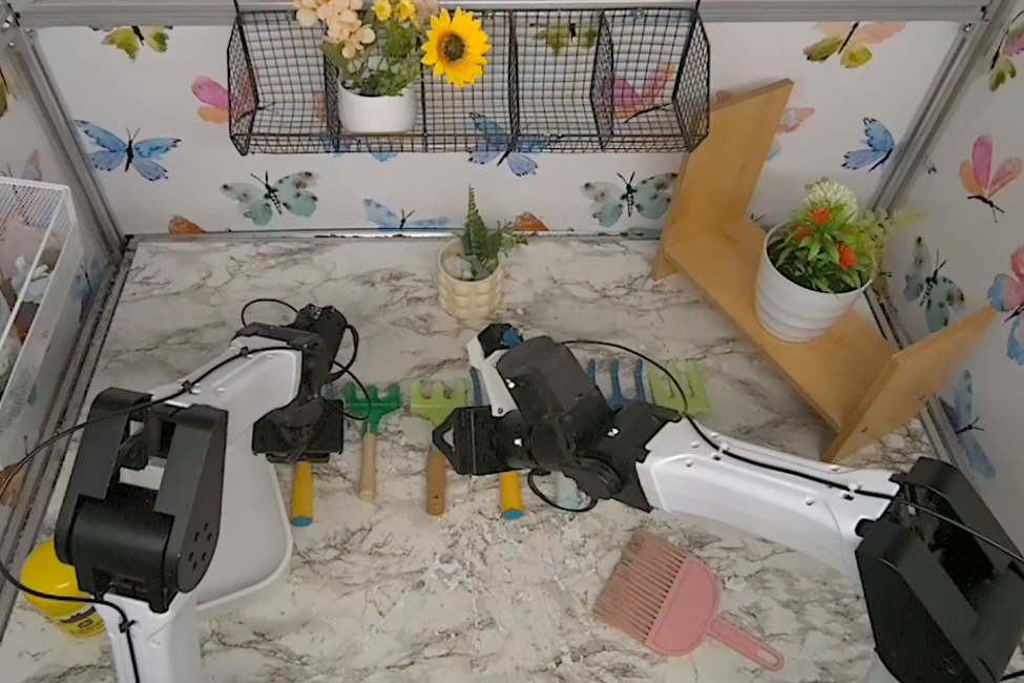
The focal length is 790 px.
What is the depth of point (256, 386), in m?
0.657
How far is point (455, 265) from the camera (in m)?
1.143
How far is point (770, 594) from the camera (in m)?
0.888
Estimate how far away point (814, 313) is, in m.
0.959
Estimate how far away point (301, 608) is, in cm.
87.9
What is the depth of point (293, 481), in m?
0.968
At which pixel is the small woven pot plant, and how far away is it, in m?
(469, 269), 1.122 m
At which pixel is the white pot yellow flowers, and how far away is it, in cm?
(380, 43), 88.2 cm
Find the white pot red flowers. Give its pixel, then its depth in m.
(819, 260), 0.898 m
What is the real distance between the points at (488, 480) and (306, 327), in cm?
31.1
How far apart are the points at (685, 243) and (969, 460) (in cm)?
46.3
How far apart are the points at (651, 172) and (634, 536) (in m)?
0.551
